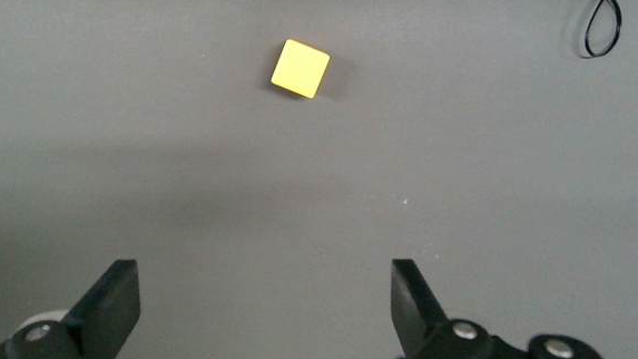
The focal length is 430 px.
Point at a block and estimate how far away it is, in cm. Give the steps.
Position in the image: (302, 64)
Opposite edges: (291, 91), (309, 46)
Apparent span = √((309 − 291)² + (91 − 46)²) = 48 px
Actual span ≈ 5.2 cm
Distance = focal length × actual span ÷ apparent span = 430 × 5.2 ÷ 48 = 46.6 cm
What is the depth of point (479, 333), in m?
0.101
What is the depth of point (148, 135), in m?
0.541
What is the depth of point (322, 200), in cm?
54.8
